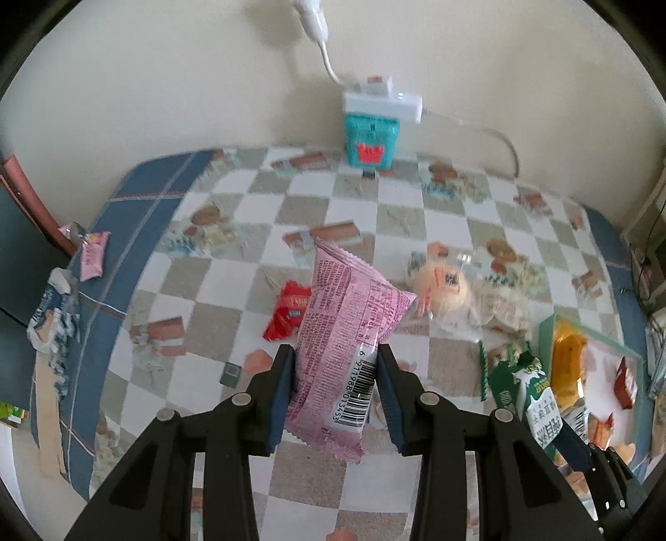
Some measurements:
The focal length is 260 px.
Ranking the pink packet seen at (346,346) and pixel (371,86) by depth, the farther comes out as pixel (371,86).
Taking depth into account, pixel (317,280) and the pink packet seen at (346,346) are 3.5 cm apart.
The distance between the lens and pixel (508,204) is 34.9 cm.
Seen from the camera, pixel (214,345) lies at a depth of 25.0 cm.
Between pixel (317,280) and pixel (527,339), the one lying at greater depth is pixel (527,339).
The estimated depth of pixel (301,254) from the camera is 30.3 cm.
